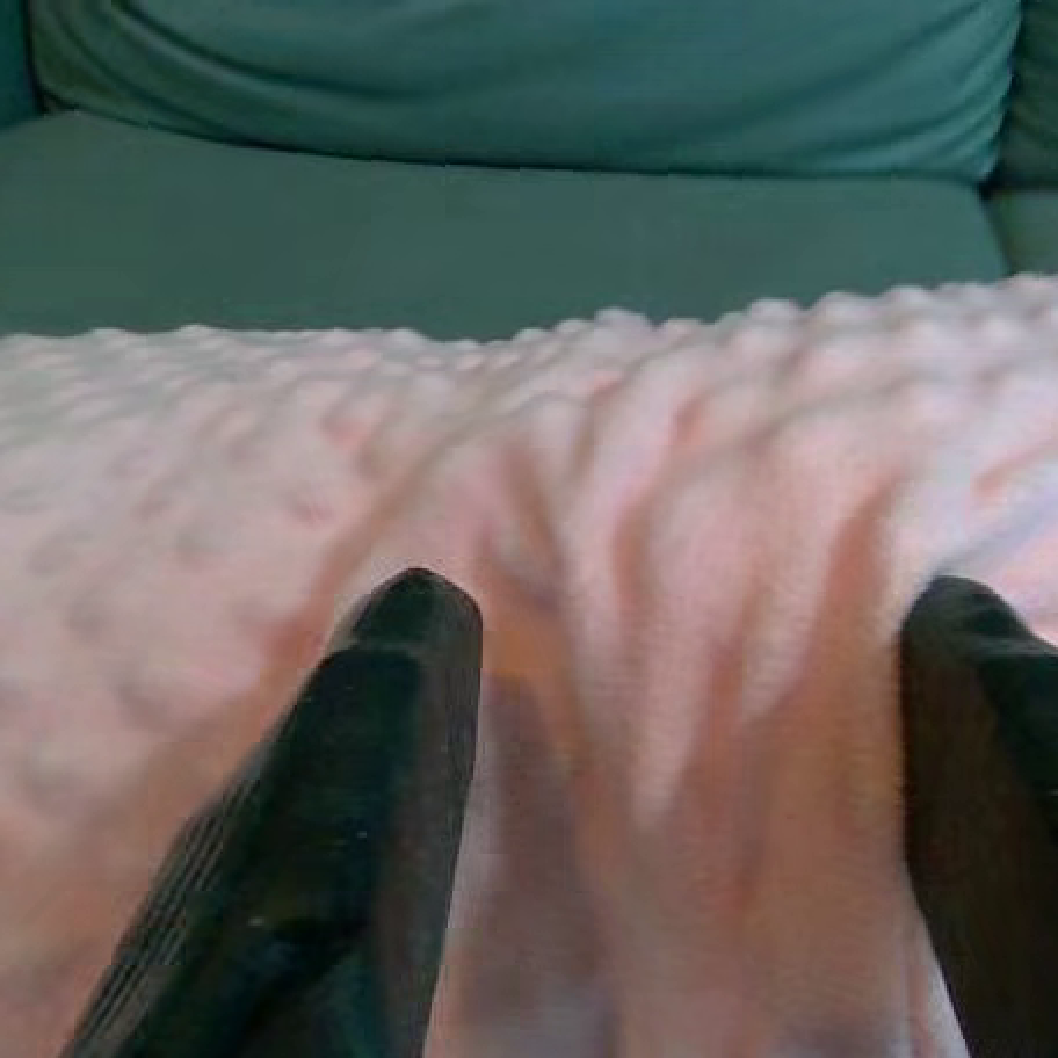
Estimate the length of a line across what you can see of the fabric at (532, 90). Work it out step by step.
Actual span ≈ 51.3 cm
Edge pixels: (47, 90), (1005, 90)
Apparent span = 1005 - 47 = 958 px
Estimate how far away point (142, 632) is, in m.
0.132
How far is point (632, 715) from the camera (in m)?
0.098
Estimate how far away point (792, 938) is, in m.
0.087
